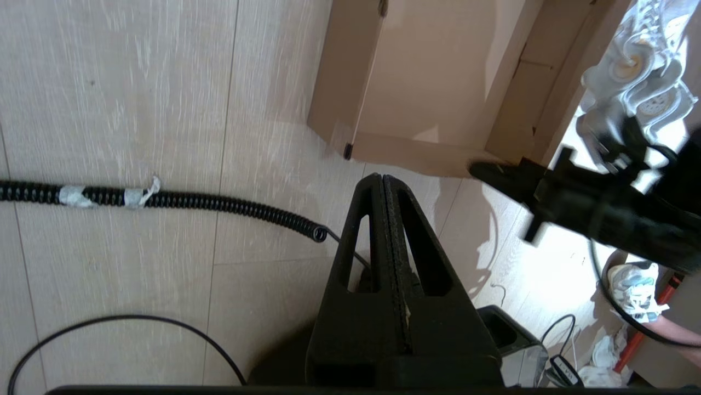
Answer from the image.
Query: The point at (x=619, y=230) and the point at (x=609, y=262): how much farther off is the second one?
A) 67 cm
B) 34 cm
Result: A)
Query: What's the camera's distance to the point at (x=295, y=151)?
A) 99 cm
B) 49 cm
Result: B)
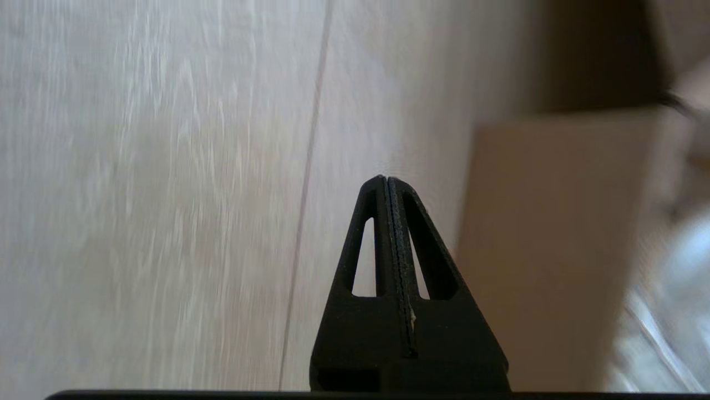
Query: The point at (x=30, y=101) and the point at (x=284, y=299): how much farther off is the second one?
A) 9 cm
B) 1 cm
C) 2 cm
D) 4 cm
Result: A)
